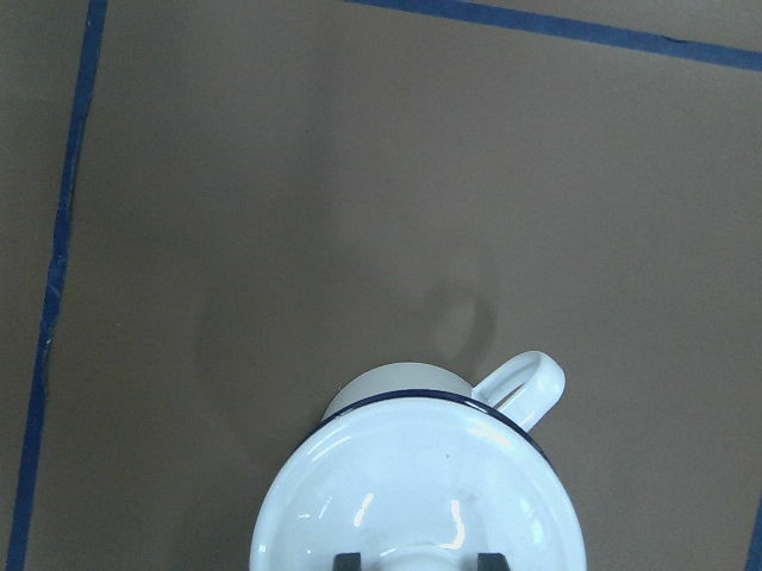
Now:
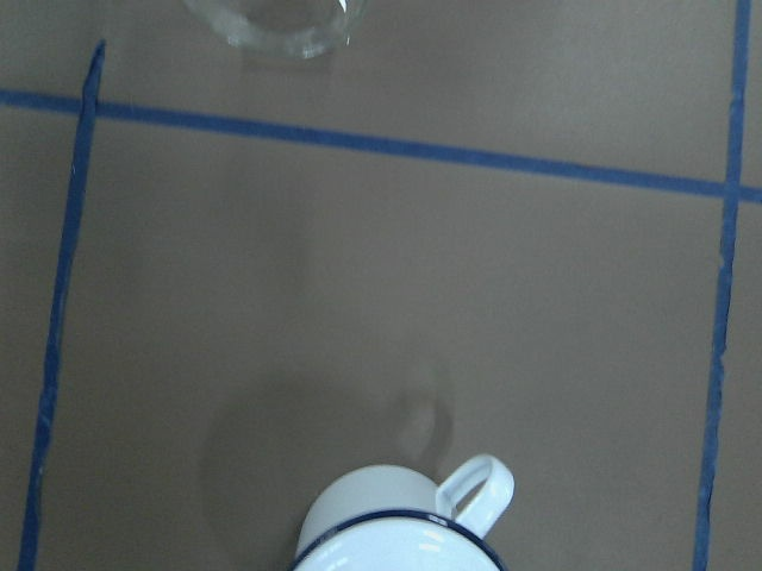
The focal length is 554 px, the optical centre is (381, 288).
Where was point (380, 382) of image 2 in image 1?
[416, 273]
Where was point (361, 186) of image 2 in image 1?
[408, 47]
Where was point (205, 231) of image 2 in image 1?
[230, 91]
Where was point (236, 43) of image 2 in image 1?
out of view
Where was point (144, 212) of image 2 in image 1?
[164, 67]
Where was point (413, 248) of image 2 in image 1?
[464, 122]
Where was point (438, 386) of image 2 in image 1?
[481, 281]
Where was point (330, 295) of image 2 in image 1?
[366, 172]
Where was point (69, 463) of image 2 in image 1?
[78, 337]
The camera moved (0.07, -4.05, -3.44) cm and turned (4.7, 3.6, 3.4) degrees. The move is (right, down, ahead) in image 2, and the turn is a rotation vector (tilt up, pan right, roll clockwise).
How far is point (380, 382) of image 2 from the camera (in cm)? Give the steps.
Match in image 1: (416, 273)
Lens distortion: small
Without the rotation = (416, 273) rotated by (-4.7, -3.6, -3.4) degrees = (382, 317)
Shift in y = 317 - 382 = -65 px
Pixels from centre = 317 - 288 = 29 px
Depth = (focal length * move down - pixels from centre * move ahead) / shift = (554 * (-4.05) - 29 * (-3.44)) / (-65) = (-2243.7 - (-99.76)) / (-65) = -2143.94 / (-65) = 33.0 cm
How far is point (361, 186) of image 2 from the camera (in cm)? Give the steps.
Match in image 1: (408, 47)
Lens distortion: small
Without the rotation = (408, 47) rotated by (-4.7, -3.6, -3.4) degrees = (360, 99)
Shift in y = 99 - 186 = -87 px
Pixels from centre = 99 - 288 = -189 px
Depth = (focal length * move down - pixels from centre * move ahead) / shift = (554 * (-4.05) - (-189) * (-3.44)) / (-87) = (-2243.7 - 650.16) / (-87) = -2893.86 / (-87) = 33.3 cm
